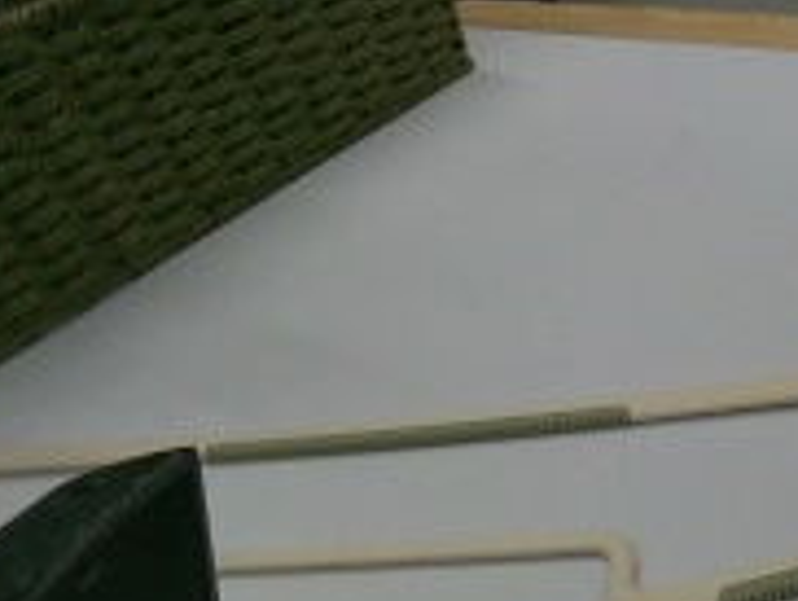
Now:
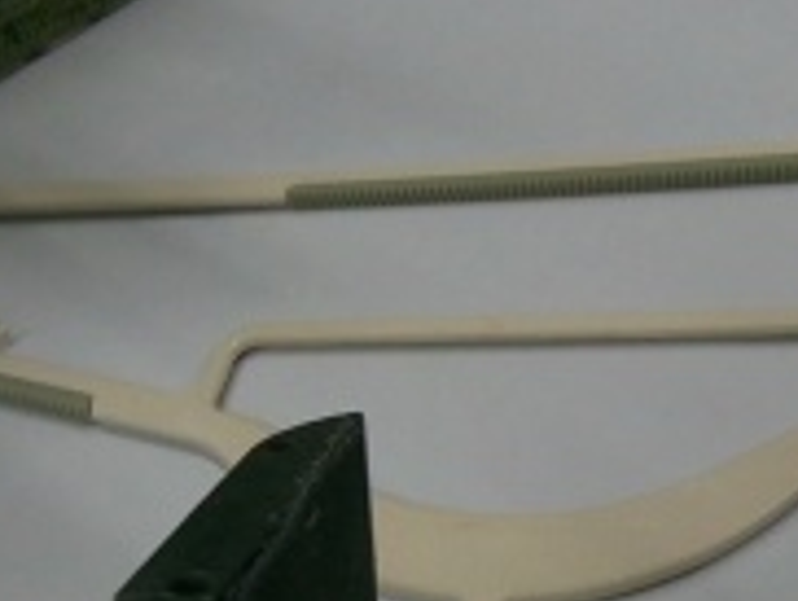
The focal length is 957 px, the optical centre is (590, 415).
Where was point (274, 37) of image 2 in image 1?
[216, 322]
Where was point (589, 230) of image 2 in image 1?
[425, 474]
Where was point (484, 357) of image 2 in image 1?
[332, 578]
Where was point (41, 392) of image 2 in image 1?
out of view
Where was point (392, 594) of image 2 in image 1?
out of view
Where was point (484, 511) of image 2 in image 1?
out of view
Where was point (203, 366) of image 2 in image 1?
hidden
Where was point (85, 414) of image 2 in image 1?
out of view
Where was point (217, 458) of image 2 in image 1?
out of view
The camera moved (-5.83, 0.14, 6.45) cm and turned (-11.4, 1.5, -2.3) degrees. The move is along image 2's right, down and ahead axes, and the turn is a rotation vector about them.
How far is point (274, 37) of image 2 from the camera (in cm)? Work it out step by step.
Match in image 1: (216, 322)
Lens distortion: small
Without the rotation = (216, 322) rotated by (11.4, -1.5, 2.3) degrees = (178, 105)
Parallax in x = 178 - 274 = -96 px
Pixels from centre = 178 - 590 = -412 px
Depth = (focal length · move right - pixels from centre · move ahead) / parallax = (957 · (-5.83) - (-412) · 6.45) / (-96) = (-5579.31 - (-2657.4)) / (-96) = -2921.91 / (-96) = 30.4 cm
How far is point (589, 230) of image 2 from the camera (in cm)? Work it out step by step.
Match in image 1: (425, 474)
Lens distortion: small
Without the rotation = (425, 474) rotated by (11.4, -1.5, 2.3) degrees = (399, 275)
Parallax in x = 399 - 589 = -190 px
Pixels from centre = 399 - 590 = -191 px
Depth = (focal length · move right - pixels from centre · move ahead) / parallax = (957 · (-5.83) - (-191) · 6.45) / (-190) = (-5579.31 - (-1231.95)) / (-190) = -4347.36 / (-190) = 22.9 cm
